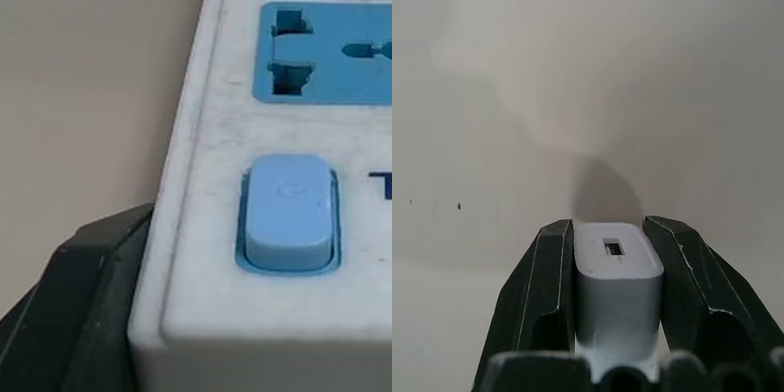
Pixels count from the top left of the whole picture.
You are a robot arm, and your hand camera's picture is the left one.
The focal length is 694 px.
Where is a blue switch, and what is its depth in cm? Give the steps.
Pixel: (289, 214)
Edges: (240, 215), (338, 215)
Span in pixels = 338 - 240 = 98 px
Physical span ~ 1.2 cm
Depth = focal length * physical span / span in pixels = 694 * 1.2 / 98 = 8.5 cm
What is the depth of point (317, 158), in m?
0.092
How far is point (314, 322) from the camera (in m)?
0.075
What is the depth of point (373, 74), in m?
0.115
